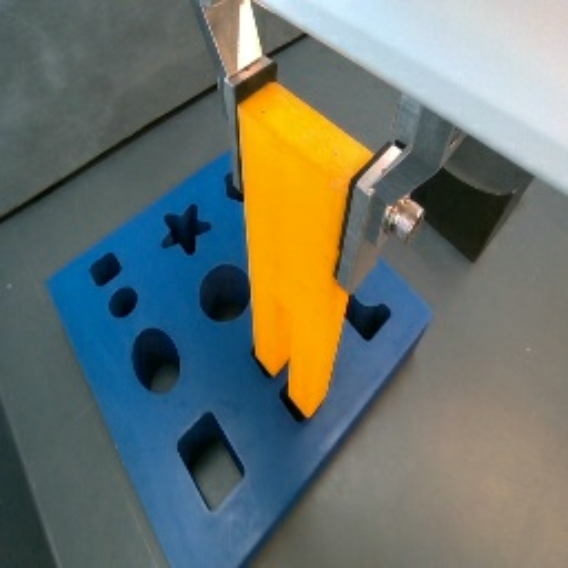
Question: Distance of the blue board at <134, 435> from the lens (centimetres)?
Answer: 23.4

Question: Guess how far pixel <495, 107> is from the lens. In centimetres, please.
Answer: 6.2

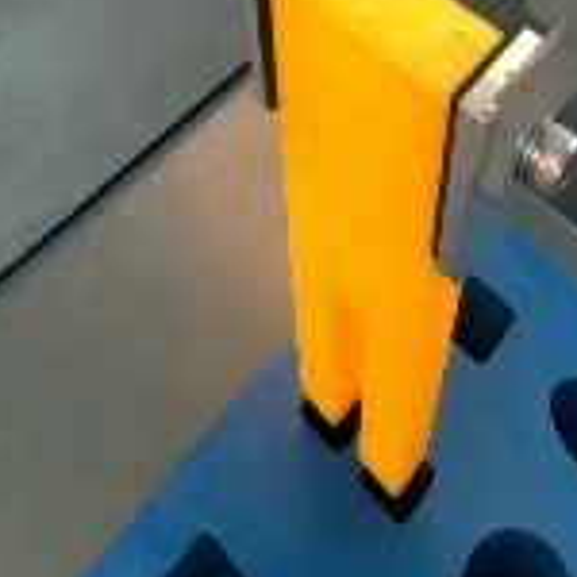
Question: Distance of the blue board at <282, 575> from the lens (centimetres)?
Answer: 22.0

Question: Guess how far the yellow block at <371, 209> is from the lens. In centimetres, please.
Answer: 14.3

